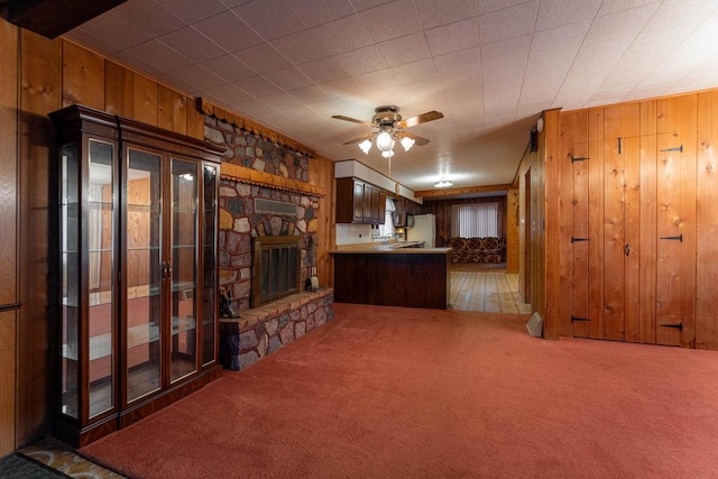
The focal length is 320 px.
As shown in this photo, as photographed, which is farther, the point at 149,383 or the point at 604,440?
the point at 149,383

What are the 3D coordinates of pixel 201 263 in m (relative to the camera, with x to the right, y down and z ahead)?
(-1.20, 0.18, 2.41)

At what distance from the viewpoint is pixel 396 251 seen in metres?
5.12

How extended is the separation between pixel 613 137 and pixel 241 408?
415cm

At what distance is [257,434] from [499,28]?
2.81 m

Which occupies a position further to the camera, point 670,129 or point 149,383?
point 670,129

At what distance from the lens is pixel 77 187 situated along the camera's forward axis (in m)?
1.76

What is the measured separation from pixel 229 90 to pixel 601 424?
363 cm

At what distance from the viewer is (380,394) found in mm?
2281

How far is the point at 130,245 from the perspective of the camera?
83.0 inches

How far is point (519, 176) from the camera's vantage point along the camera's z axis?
623cm

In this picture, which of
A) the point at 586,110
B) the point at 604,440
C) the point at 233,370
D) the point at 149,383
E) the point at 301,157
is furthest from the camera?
the point at 301,157

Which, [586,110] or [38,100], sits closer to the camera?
[38,100]

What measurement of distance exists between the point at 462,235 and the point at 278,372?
10024 millimetres

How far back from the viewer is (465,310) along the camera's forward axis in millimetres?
4781

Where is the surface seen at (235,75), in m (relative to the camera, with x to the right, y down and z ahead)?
(-0.99, -1.30, 2.52)

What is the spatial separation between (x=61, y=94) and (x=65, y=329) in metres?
1.43

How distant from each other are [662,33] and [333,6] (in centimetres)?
205

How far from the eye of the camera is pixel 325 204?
17.2ft

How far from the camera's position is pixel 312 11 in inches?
70.1

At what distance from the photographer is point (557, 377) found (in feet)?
8.25

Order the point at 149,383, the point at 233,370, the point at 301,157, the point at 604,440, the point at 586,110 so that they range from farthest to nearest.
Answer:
the point at 301,157 → the point at 586,110 → the point at 233,370 → the point at 149,383 → the point at 604,440

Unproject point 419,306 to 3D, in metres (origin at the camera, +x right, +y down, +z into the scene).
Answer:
(0.94, 1.05, 4.97)
